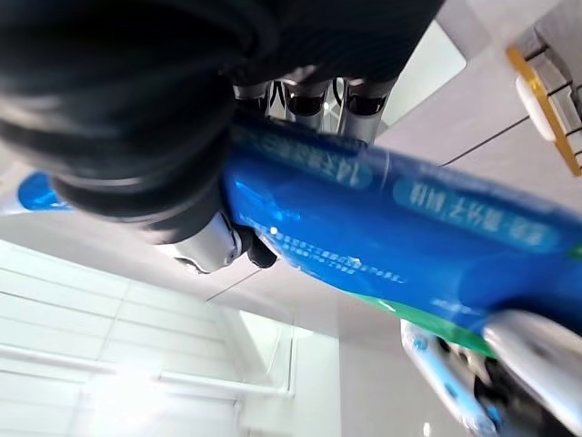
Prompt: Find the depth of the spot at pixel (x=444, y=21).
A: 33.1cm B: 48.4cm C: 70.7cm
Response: B

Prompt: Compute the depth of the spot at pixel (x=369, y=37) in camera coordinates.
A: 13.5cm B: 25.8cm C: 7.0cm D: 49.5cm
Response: C

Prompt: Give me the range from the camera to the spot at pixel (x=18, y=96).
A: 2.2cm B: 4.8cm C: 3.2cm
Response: B

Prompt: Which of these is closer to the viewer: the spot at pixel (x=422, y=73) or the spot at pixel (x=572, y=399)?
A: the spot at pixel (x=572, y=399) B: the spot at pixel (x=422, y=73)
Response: A

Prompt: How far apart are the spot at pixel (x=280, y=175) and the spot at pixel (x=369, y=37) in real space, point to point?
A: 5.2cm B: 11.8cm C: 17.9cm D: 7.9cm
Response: A

